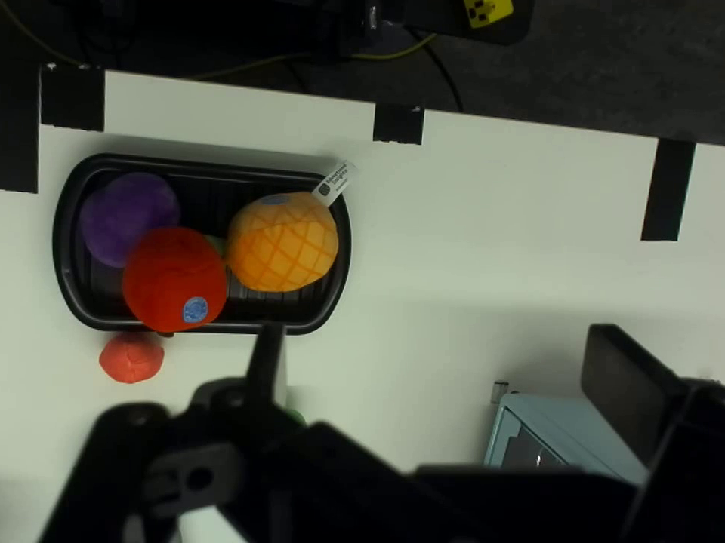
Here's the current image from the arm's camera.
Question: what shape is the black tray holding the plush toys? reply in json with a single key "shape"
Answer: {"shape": "rounded rectangle"}

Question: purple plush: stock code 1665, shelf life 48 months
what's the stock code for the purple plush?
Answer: it's 1665

Question: What distance separates the spot at column 100, row 468 from the camera in mm? Roughly is fine. Use a full sentence.
Answer: The range from the camera to the spot at column 100, row 468 is 91 mm.

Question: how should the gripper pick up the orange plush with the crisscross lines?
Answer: grip it gently around its soft round body and lift it straight up, keeping clear of the tag.

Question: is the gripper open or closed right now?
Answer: the gripper is open, with a wide gap between its fingers.

